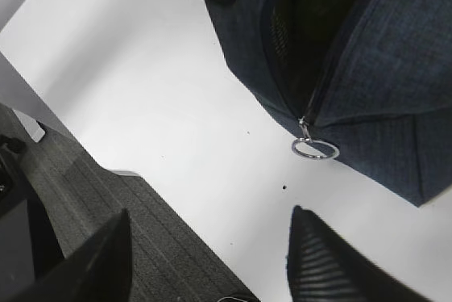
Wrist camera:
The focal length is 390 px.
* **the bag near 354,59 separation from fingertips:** 10 cm
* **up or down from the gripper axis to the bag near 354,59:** up
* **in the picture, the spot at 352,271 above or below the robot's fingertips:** below
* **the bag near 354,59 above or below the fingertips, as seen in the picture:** above
